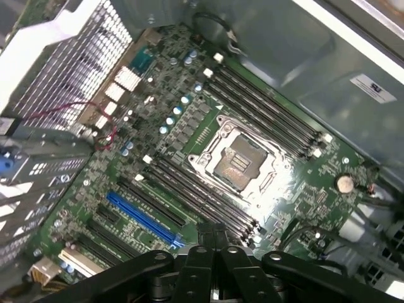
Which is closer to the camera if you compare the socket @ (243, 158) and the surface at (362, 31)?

surface at (362, 31)

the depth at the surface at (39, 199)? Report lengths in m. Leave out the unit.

0.239

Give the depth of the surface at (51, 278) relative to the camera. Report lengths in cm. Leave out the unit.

27.9

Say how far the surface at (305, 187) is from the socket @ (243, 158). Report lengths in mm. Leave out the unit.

81

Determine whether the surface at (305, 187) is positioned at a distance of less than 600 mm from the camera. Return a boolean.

true

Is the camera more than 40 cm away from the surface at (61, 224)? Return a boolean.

false

